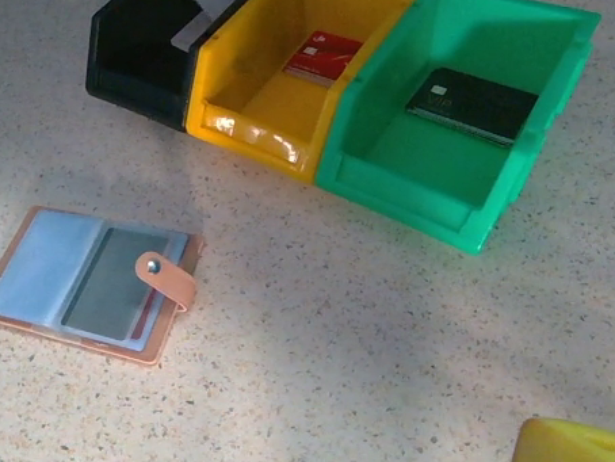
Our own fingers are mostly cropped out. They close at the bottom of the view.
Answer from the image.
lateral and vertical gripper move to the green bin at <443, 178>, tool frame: 15 cm to the right / 5 cm down.
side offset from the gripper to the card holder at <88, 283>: 11 cm to the left.
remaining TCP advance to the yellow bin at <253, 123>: 33 cm.
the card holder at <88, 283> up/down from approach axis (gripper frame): 12 cm down.
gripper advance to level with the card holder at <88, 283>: 27 cm.
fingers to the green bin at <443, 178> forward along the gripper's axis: 31 cm.
